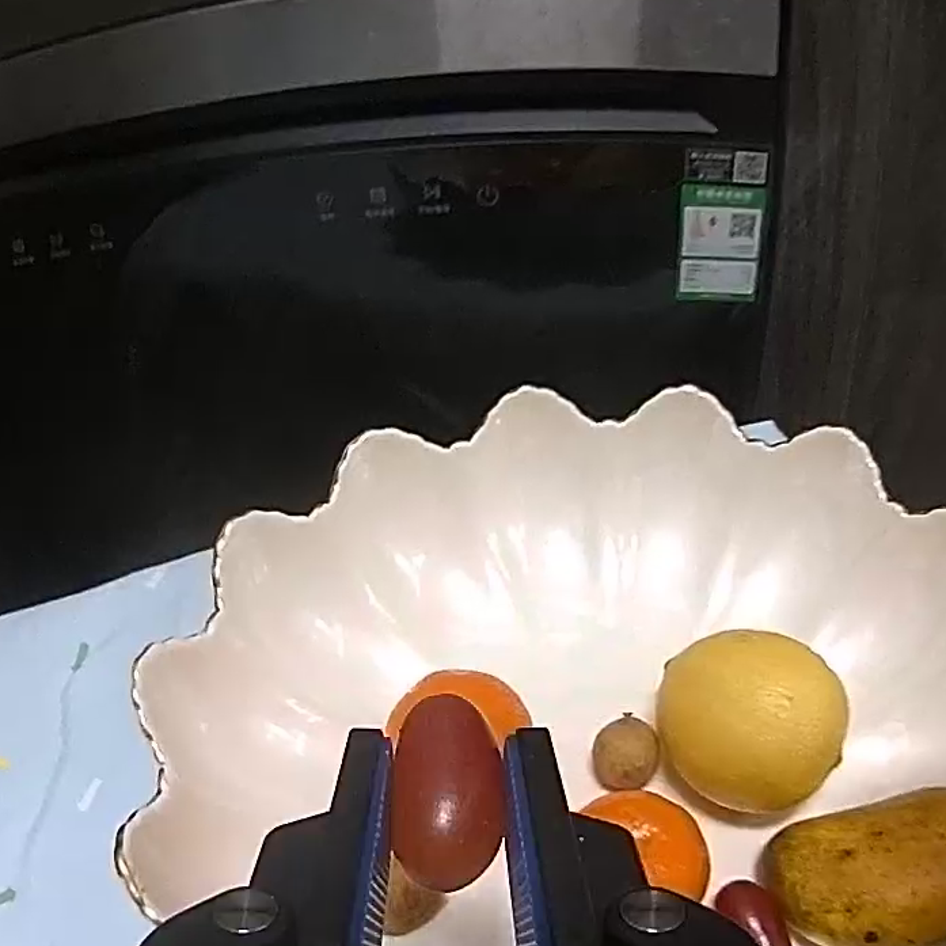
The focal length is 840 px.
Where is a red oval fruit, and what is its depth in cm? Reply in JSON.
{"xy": [444, 785], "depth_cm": 11.5}
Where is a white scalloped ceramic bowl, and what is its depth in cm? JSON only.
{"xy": [558, 553], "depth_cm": 31.6}
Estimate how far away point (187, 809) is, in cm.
21.5
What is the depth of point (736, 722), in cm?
22.3
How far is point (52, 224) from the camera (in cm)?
40.8
